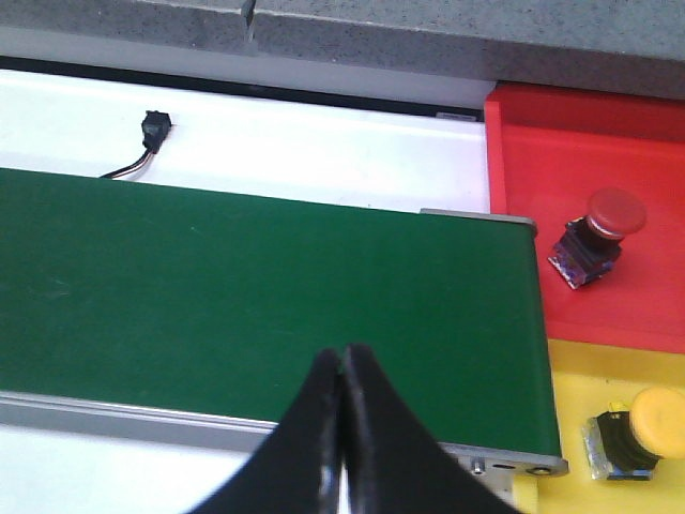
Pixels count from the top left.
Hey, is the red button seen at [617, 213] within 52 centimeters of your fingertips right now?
Yes.

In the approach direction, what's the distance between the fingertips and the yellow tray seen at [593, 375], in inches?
7.9 inches.

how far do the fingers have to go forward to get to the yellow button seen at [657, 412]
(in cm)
12.6 centimeters.

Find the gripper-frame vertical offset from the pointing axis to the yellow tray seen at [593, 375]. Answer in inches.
5.3 inches down.

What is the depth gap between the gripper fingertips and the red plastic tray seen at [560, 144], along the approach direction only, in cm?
38.2 centimeters.

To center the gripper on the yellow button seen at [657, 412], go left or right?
Right.

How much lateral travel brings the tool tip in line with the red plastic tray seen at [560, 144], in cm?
20.1 centimeters right.

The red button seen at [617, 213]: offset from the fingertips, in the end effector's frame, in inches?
7.0 inches right; 1.1 inches down; 8.8 inches forward.

